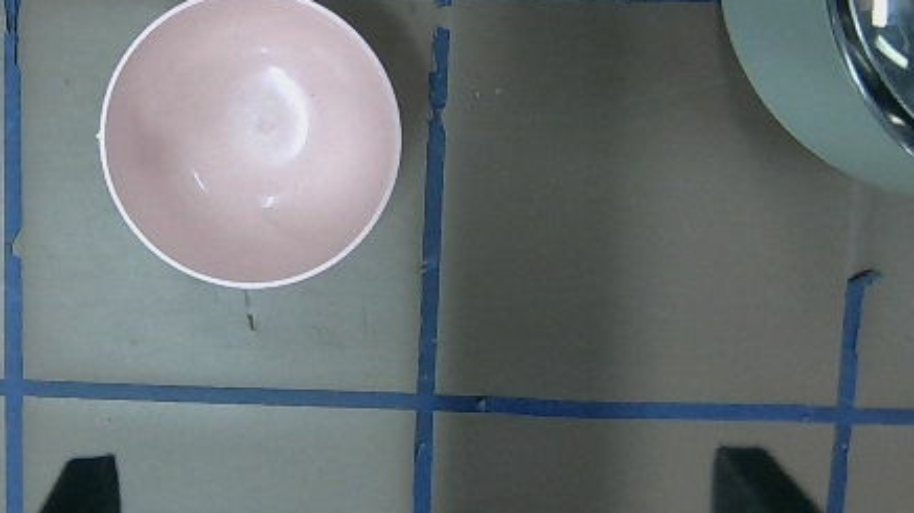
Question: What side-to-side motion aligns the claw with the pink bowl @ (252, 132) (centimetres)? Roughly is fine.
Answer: 6 centimetres left.

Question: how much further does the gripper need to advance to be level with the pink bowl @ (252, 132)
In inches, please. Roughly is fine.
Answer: Around 15 inches.

